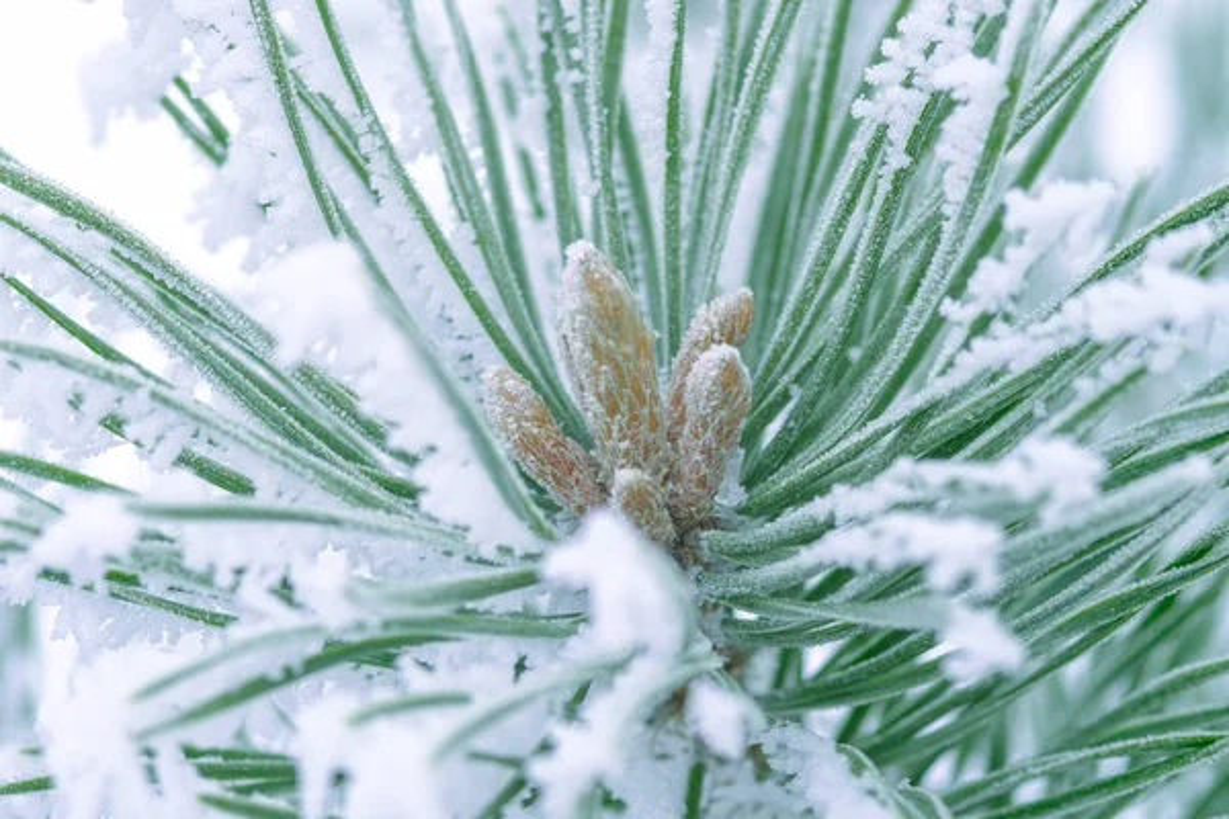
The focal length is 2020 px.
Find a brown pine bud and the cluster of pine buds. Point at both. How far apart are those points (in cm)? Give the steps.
Brown pine bud: at (611, 365), depth ≈ 16.0 cm
Cluster of pine buds: at (631, 406), depth ≈ 16.2 cm
Gap in the image plane ≈ 0.4 cm
Depth gap = 16.2 - 16.0 = 0.2 cm
Total distance = √(gap in the image plane² + depth gap²) = √(0.4² + 0.2²) = 0.4 cm
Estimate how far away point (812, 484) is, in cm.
16.3
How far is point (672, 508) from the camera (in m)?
0.166
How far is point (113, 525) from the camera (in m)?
0.124
